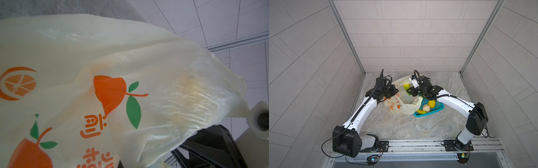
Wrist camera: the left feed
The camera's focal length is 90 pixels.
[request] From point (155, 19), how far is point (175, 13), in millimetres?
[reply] 90mm
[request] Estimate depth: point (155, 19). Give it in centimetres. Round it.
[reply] 48cm
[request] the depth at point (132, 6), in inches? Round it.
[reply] 17in
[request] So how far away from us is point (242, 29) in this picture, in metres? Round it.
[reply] 0.51m
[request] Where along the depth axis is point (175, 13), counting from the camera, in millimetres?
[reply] 455mm
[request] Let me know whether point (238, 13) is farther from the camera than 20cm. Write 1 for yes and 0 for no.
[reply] 1
